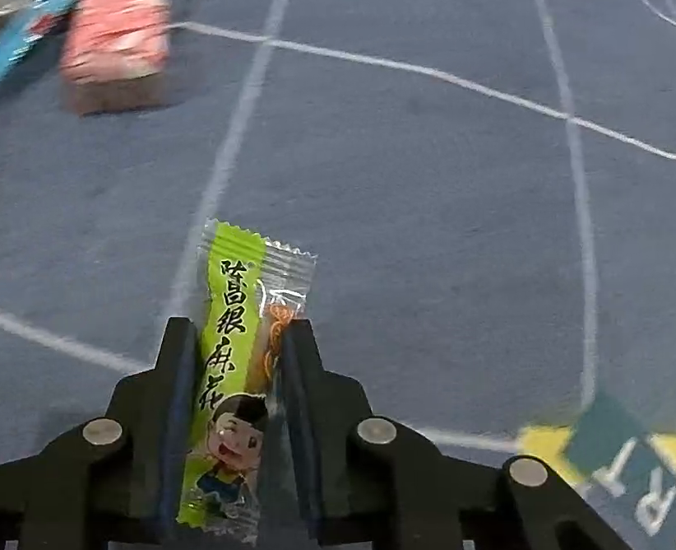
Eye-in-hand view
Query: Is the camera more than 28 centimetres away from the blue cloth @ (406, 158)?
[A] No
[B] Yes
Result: A
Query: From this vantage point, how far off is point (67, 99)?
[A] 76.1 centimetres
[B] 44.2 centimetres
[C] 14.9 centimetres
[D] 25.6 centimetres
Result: C
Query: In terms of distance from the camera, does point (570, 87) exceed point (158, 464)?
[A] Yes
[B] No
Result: A
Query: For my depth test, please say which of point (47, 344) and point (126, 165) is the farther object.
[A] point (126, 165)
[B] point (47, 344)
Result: A
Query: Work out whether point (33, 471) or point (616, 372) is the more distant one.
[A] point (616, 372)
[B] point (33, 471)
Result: A
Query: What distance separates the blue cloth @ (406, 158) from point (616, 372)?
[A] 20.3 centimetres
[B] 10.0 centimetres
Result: B
